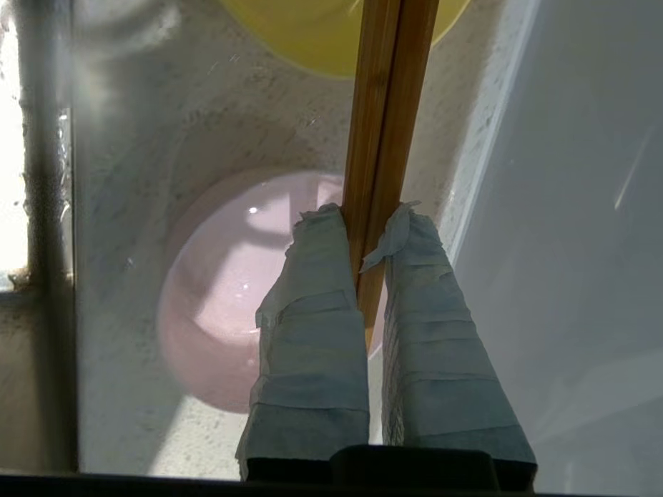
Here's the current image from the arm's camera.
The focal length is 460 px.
**Question:** farther from camera: the spot at 92,299 or the spot at 115,48?
**Answer:** In this photo, of the spot at 92,299 and the spot at 115,48, the more distant one is the spot at 92,299.

**Question:** Work out how far the spot at 115,48 is from the spot at 89,204.
**Answer:** Going straight from the spot at 115,48 to the spot at 89,204 covers 63mm.

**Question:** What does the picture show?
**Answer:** A gripper with tape-wrapped fingers holds wooden sticks above a pink bowl on a speckled surface, with a yellow item partly in view.

**Question:** Any idea how far the spot at 94,218 is from the off-white speckled stone counter at 125,208?
**Answer:** The real-world distance between the spot at 94,218 and the off-white speckled stone counter at 125,208 is approximately 13mm.

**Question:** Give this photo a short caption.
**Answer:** Taped gripper over a sunlit counter

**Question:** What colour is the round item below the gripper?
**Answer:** It is pale pink.

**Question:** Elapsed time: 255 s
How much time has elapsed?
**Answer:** 255 seconds have elapsed.

**Question:** Distance, the spot at 213,159 to the spot at 94,76?
**Answer:** The estimated distance from the spot at 94,76 to the spot at 213,159 is 57mm.

